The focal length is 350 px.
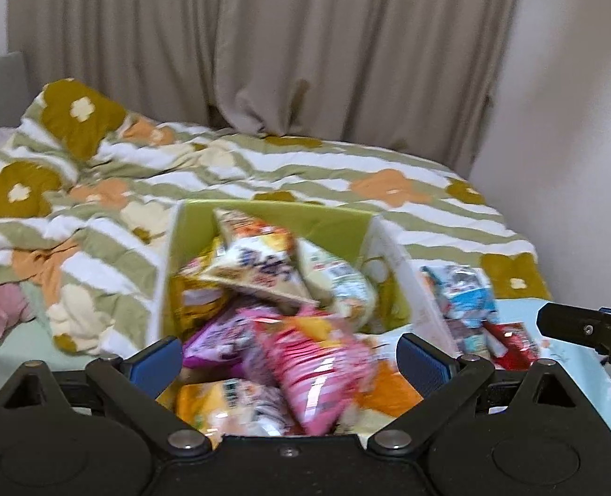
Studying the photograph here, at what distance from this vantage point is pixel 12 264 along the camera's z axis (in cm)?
53.9

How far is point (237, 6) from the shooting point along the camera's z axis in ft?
3.34

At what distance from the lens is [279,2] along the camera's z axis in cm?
106.4

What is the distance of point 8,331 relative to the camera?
51.0cm

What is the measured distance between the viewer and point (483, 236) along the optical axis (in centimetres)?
105.6

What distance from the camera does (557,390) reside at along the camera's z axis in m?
0.07

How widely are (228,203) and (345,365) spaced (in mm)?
231

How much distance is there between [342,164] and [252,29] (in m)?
0.63

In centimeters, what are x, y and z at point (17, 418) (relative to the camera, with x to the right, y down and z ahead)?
(-6.2, 3.7, 4.9)

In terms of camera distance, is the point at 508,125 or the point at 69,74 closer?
the point at 69,74

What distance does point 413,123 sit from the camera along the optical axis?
4.876 ft

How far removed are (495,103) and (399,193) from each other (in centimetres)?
79.9

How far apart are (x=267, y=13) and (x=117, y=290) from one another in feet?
3.61

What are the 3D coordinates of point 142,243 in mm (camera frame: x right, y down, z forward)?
(-357, -12, 710)

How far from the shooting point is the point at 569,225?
99.1cm

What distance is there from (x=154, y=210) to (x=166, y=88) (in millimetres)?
749

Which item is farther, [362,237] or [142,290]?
[142,290]

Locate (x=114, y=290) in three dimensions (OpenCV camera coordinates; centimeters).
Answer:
(-35.9, 7.8, 58.4)

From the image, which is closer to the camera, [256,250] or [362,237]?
[256,250]

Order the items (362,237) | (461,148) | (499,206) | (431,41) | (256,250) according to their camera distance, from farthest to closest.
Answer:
1. (461,148)
2. (499,206)
3. (431,41)
4. (362,237)
5. (256,250)

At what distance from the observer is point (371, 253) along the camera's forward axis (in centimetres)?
43.9

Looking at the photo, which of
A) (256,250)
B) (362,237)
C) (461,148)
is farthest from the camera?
(461,148)

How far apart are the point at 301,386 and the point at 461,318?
0.29 m
